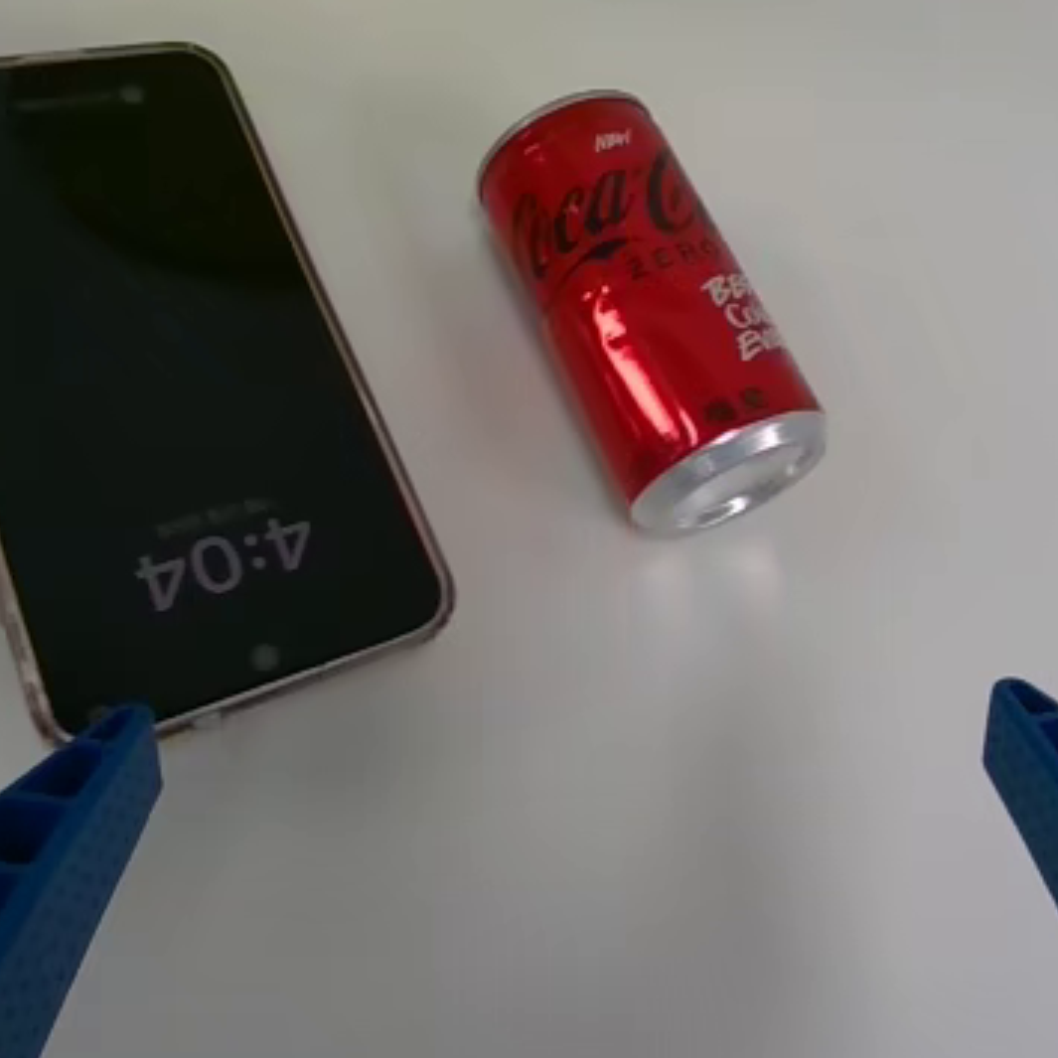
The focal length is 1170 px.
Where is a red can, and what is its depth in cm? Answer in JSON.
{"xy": [651, 308], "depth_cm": 27.2}
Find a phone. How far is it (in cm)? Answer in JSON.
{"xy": [147, 374], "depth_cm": 23.8}
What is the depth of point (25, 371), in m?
0.230
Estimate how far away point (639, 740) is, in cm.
26.9
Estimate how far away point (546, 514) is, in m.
0.293
